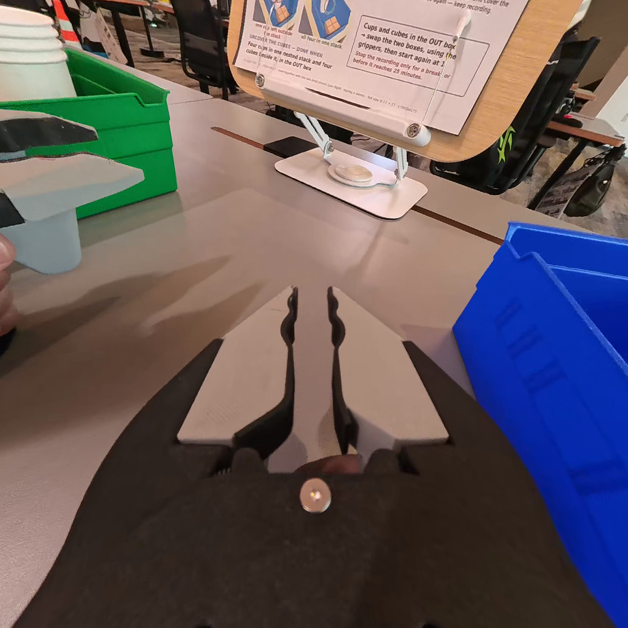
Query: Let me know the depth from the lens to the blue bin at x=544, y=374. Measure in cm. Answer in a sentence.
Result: Measured from the camera, the blue bin at x=544, y=374 is 14.1 cm away.
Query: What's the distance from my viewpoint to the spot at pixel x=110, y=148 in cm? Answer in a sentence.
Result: The spot at pixel x=110, y=148 sits 25.8 cm from the camera.
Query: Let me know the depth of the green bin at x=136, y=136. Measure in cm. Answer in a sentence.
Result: The camera sees the green bin at x=136, y=136 at a depth of 26.9 cm.
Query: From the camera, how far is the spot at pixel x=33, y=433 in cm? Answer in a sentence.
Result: The camera's distance to the spot at pixel x=33, y=433 comes out to 14.9 cm.
